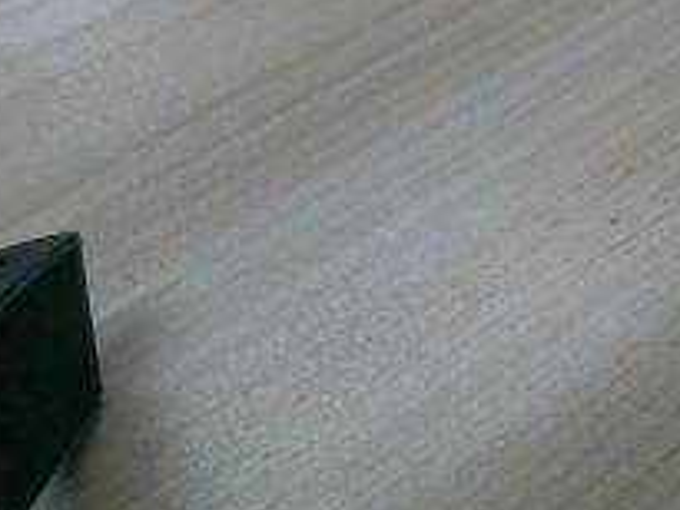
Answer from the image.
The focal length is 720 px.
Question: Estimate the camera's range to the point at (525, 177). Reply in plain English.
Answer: It's roughly 136 mm from the lens.

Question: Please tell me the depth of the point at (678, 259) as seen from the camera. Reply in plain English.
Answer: That's 127 mm.

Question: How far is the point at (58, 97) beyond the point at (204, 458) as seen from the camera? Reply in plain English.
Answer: 30 mm.

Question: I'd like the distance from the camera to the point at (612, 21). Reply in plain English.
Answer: Maybe 150 mm.

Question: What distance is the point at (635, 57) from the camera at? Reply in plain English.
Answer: That's 145 mm.

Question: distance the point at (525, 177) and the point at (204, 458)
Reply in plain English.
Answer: I get 76 mm.

